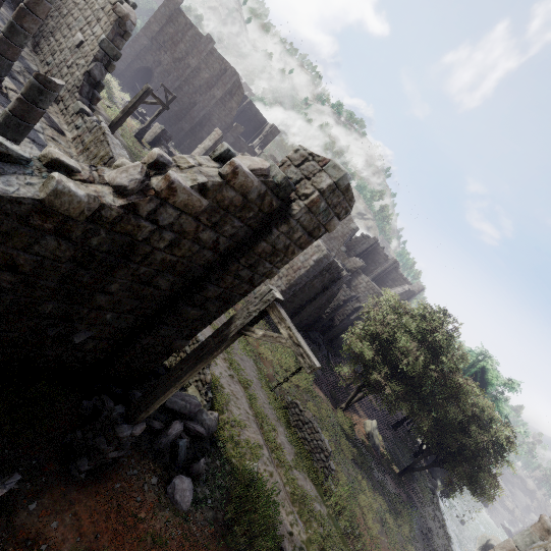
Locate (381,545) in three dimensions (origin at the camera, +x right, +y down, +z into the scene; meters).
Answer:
(4.22, 10.68, 12.56)

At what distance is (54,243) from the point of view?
183 inches

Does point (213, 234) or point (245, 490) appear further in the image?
point (245, 490)

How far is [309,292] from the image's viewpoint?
75.2 feet

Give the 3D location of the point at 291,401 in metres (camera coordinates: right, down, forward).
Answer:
(0.75, 5.50, 14.12)

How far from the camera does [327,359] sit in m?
30.1

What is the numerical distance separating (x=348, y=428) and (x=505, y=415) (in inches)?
813

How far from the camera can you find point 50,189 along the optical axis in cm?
406

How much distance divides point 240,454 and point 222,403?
1.72 m

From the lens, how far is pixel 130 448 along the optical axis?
715cm

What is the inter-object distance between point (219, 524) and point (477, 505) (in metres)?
87.1

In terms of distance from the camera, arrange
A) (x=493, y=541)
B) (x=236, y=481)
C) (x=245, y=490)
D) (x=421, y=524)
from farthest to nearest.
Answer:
1. (x=493, y=541)
2. (x=421, y=524)
3. (x=236, y=481)
4. (x=245, y=490)

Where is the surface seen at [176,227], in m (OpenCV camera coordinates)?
(-1.63, -0.80, 5.54)

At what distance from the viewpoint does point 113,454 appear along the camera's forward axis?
19.9 feet

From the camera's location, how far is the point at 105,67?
42.8ft

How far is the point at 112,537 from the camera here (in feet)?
18.4

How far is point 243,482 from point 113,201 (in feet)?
26.5

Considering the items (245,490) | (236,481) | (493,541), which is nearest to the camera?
(245,490)

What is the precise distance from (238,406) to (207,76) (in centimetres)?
4378

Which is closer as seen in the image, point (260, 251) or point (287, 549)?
point (260, 251)

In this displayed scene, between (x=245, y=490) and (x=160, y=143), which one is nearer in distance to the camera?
(x=245, y=490)

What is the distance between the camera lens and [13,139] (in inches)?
329

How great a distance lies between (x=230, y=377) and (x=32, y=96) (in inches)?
392
